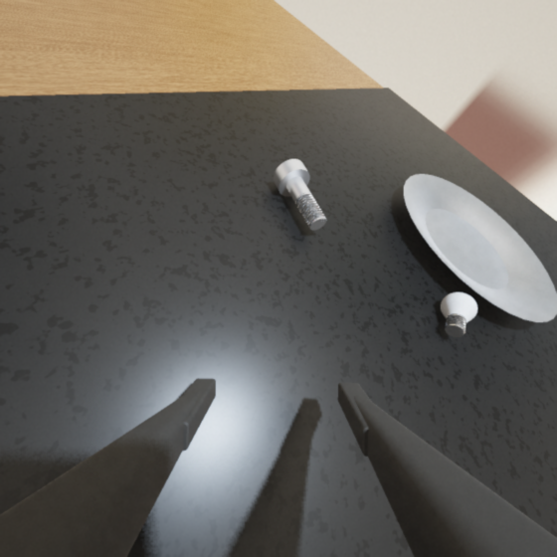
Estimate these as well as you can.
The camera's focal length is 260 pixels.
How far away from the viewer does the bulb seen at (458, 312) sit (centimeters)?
21.4 centimeters
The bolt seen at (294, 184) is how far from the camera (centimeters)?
22.2 centimeters
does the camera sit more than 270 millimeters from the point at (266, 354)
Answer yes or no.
No
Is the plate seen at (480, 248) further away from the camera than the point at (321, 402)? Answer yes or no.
Yes
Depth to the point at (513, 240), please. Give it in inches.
13.9 inches
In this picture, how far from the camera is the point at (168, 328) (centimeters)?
14.1 centimeters
